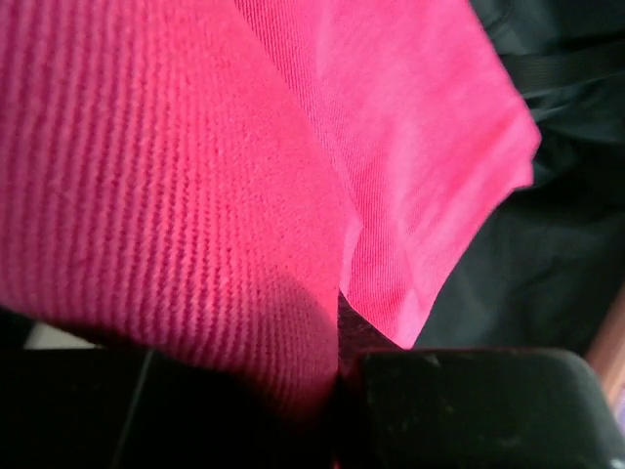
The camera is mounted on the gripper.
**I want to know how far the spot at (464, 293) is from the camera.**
31.4cm

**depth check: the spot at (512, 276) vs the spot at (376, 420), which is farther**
the spot at (512, 276)

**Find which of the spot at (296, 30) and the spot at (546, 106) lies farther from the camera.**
the spot at (546, 106)

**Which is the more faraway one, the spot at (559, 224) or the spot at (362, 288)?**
the spot at (559, 224)

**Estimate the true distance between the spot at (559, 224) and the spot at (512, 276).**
5.8cm

